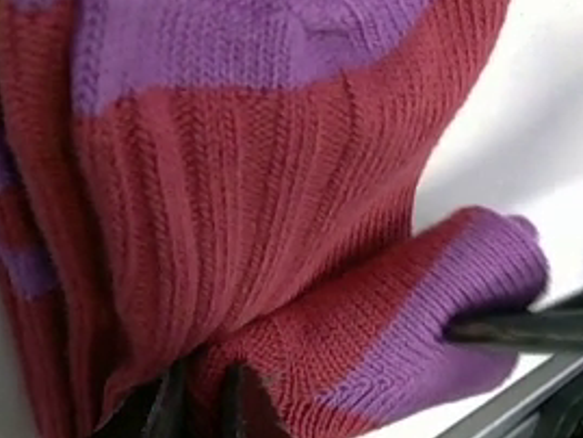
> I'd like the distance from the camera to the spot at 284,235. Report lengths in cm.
About 13.0 cm.
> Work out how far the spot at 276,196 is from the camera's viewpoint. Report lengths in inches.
About 4.9 in.
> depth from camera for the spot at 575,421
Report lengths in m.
About 0.432 m.
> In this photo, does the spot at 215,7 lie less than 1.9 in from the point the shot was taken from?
No.
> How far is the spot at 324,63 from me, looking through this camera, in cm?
About 11.9 cm.
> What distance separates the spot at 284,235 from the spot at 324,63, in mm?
About 27 mm.
